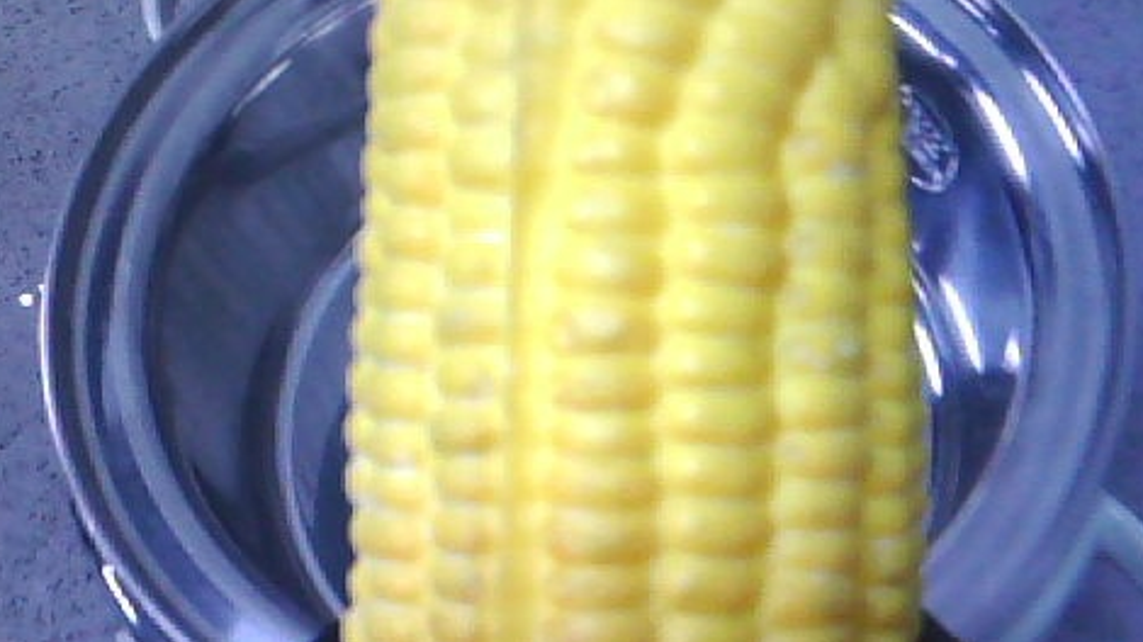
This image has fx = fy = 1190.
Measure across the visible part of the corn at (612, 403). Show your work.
True size ≈ 4.2 cm
Edges: (353, 403), (920, 403)
Size in pixels = 920 - 353 = 567 px
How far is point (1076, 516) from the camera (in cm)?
22.9
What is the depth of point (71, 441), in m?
0.249
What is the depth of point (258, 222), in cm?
32.2
